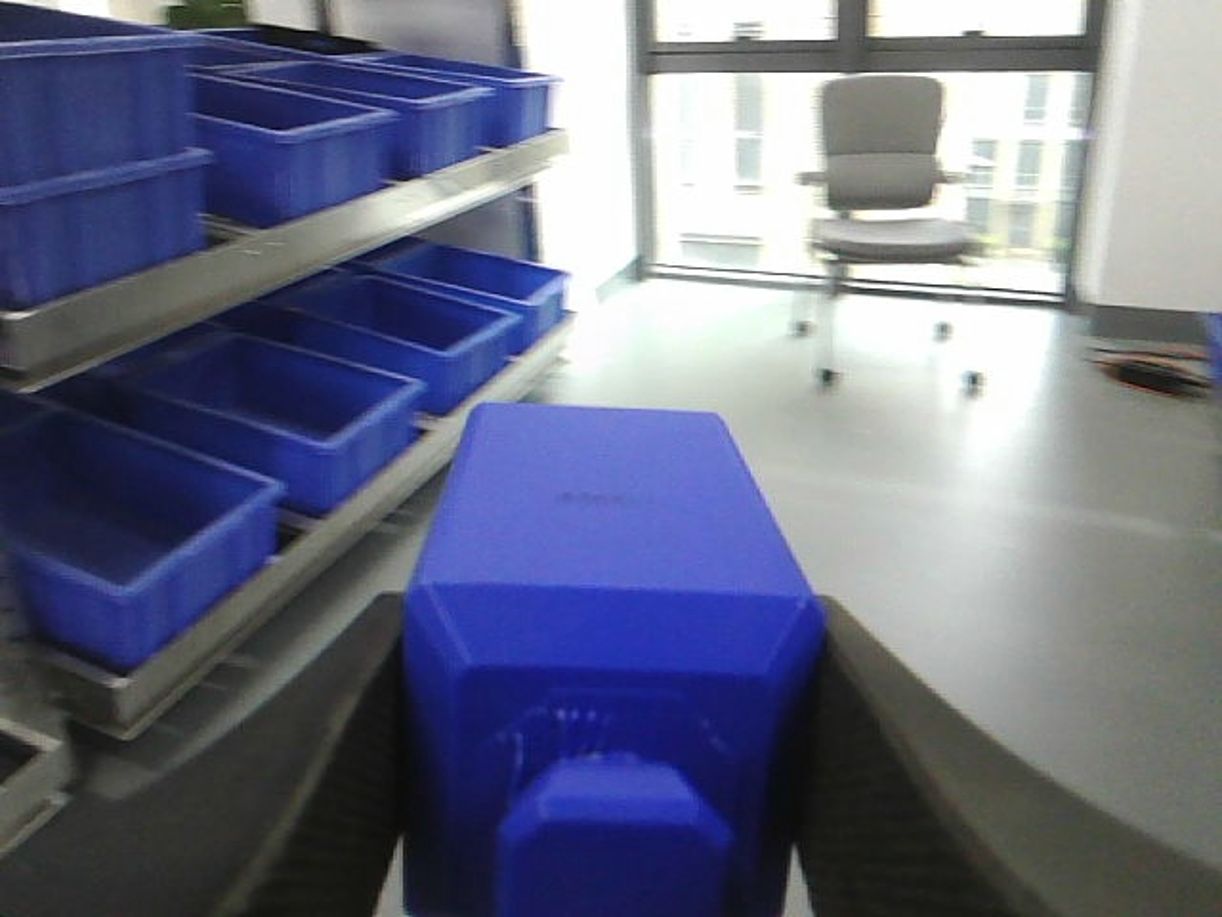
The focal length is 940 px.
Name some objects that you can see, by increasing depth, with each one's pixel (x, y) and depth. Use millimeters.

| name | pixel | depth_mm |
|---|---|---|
| metal shelf rack | [69, 335] | 1238 |
| gray office chair | [881, 132] | 3215 |

